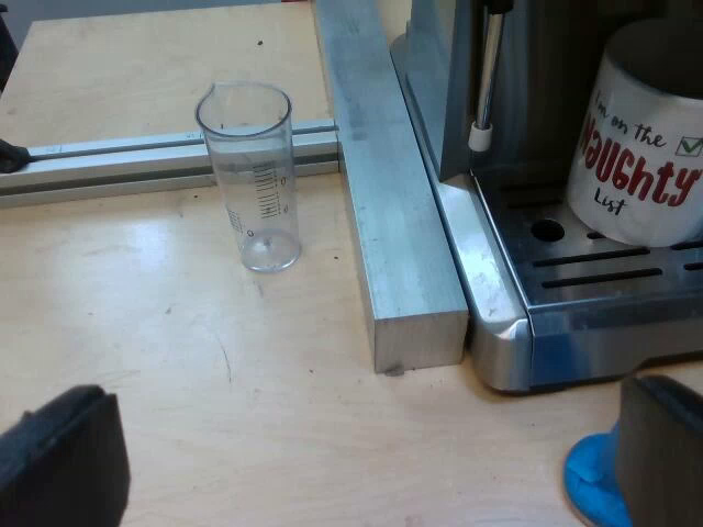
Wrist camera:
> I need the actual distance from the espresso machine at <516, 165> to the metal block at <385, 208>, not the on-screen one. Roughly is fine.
9 centimeters
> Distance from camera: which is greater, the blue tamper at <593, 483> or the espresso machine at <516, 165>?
the espresso machine
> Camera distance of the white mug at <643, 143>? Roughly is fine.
32 centimeters
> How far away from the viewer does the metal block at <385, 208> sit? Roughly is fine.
40 centimeters
